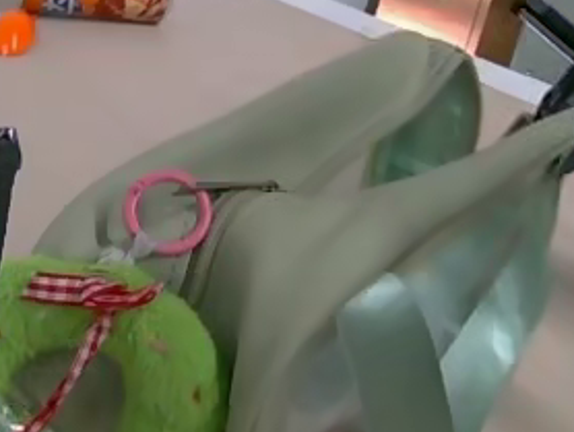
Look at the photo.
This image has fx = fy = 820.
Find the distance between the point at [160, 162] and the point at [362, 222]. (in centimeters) 6.3
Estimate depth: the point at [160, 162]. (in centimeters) 24.3
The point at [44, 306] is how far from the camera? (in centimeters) 19.1
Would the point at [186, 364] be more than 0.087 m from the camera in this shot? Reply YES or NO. YES
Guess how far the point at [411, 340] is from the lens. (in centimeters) 22.4
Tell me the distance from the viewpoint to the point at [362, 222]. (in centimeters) 22.4
